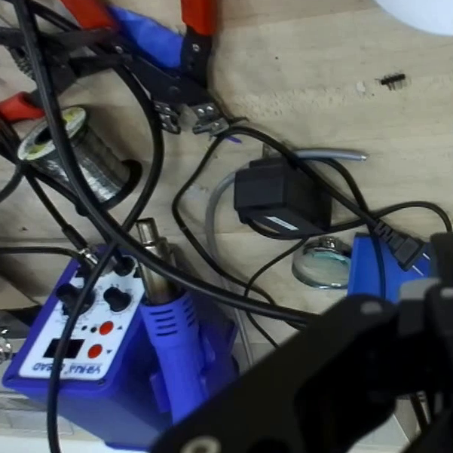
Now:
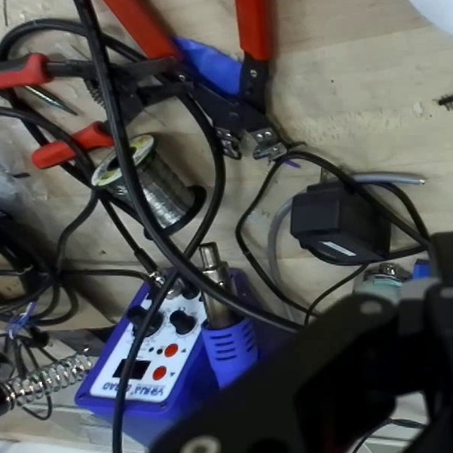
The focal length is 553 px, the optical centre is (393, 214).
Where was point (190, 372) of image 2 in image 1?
[128, 349]
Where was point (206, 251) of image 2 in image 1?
[144, 227]
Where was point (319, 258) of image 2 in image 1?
[260, 233]
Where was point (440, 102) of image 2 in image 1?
[382, 81]
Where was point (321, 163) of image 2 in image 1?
[264, 138]
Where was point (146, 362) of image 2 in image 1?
[80, 341]
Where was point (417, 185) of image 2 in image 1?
[358, 161]
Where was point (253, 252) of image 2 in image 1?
[190, 227]
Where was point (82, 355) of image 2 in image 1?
[0, 337]
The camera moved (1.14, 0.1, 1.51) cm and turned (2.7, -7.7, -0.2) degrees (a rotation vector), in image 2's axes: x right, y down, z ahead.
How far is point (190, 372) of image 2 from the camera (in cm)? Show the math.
Match in image 1: (128, 349)
Lens distortion: small
With the camera's turn undone = (128, 349) rotated by (-2.7, 7.7, 0.2) degrees = (211, 368)
Shift in x = 211 - 190 = 21 px
Pixels from centre = 211 - 393 = -182 px
Depth = (focal length · move right - pixels from centre · move ahead) / shift = (553 · 1.14 - (-182) · 1.51) / 21 = (630.42 - (-274.82)) / 21 = 905.24 / 21 = 43.1 cm
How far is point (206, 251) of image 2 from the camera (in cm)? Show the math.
Match in image 1: (144, 227)
Lens distortion: small
With the camera's turn undone = (144, 227) rotated by (-2.7, 7.7, 0.2) degrees = (228, 251)
Shift in x = 228 - 206 = 22 px
Pixels from centre = 228 - 393 = -165 px
Depth = (focal length · move right - pixels from centre · move ahead) / shift = (553 · 1.14 - (-165) · 1.51) / 22 = (630.42 - (-249.15)) / 22 = 879.57 / 22 = 40.0 cm
